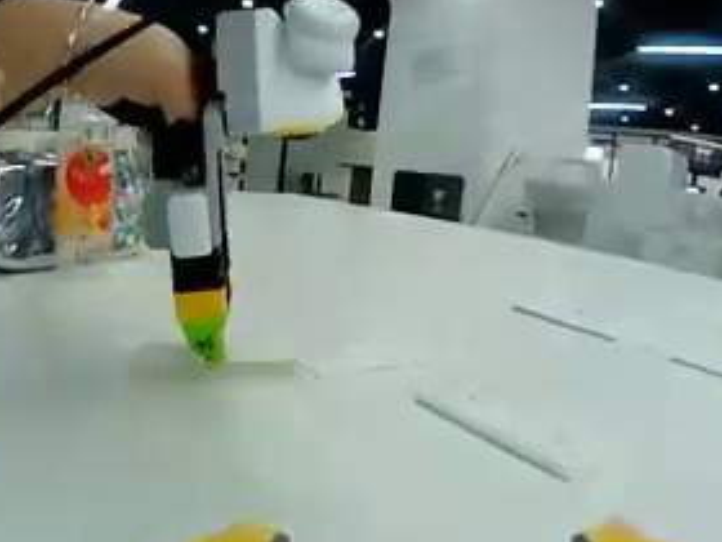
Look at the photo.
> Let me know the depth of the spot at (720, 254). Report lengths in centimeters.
~99.3 centimeters
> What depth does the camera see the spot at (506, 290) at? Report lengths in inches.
~24.5 inches
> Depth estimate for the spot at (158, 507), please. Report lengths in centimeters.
~18.0 centimeters
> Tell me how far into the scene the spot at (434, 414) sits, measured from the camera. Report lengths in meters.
~0.281 meters
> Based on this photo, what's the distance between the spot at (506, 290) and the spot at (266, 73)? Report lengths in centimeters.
~43.4 centimeters
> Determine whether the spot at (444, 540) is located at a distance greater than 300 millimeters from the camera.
Nope
